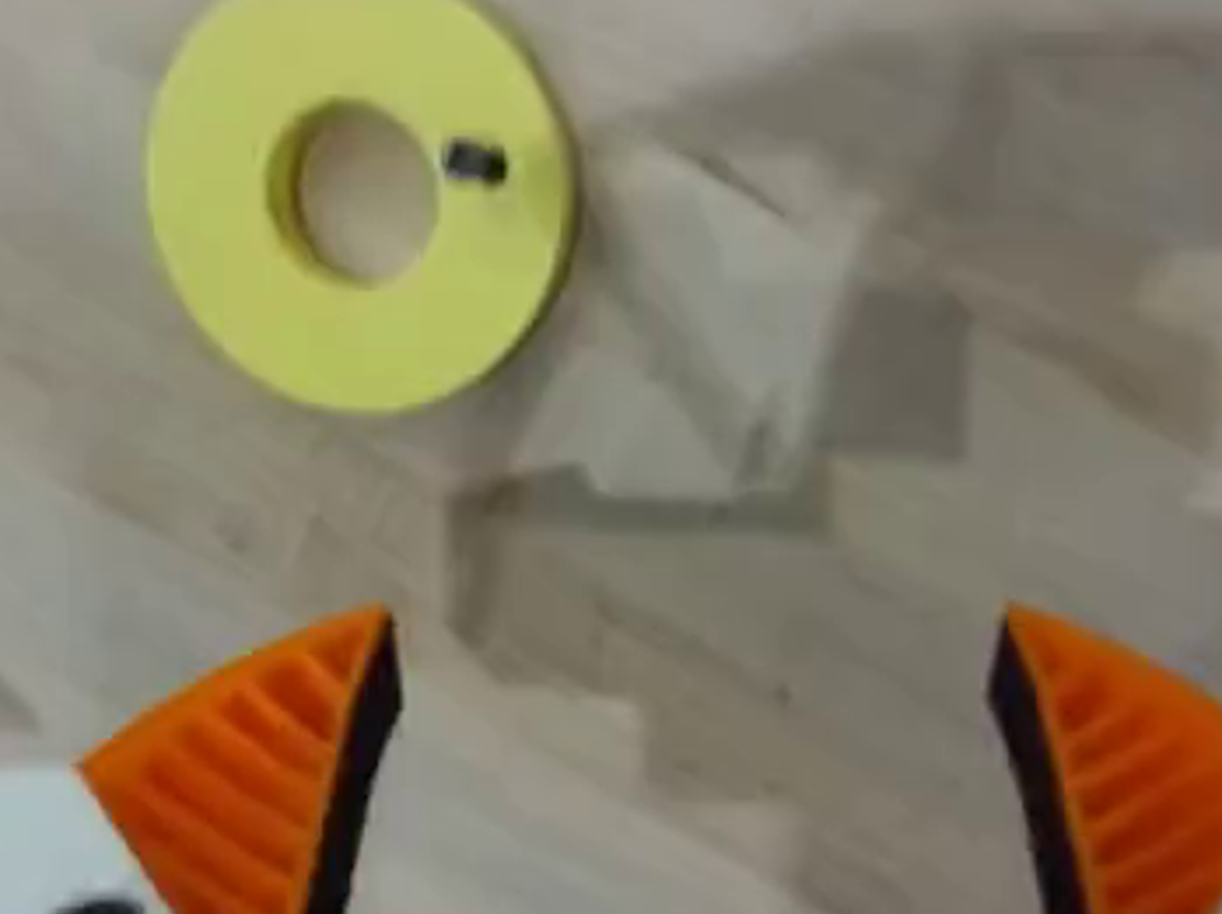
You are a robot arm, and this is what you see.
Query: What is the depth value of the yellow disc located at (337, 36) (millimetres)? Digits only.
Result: 254
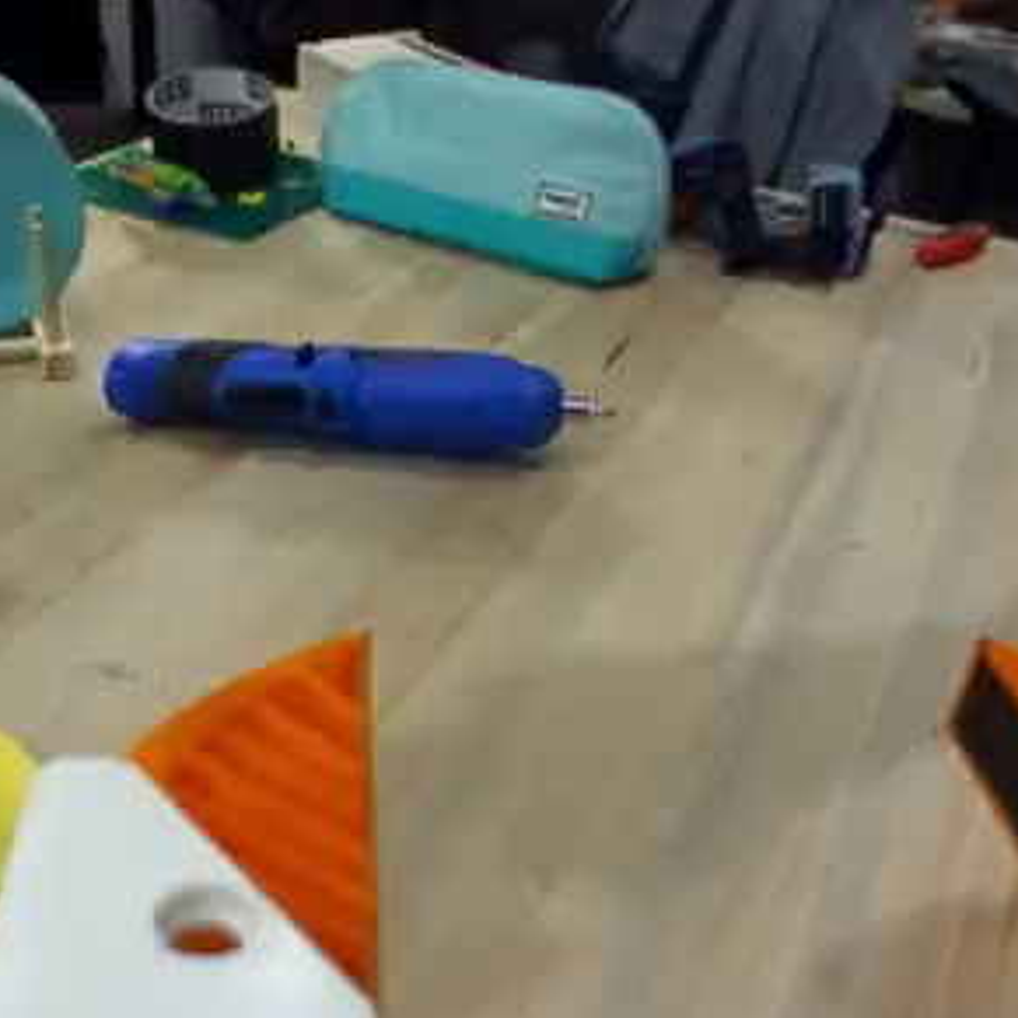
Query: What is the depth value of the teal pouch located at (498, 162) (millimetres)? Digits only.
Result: 760
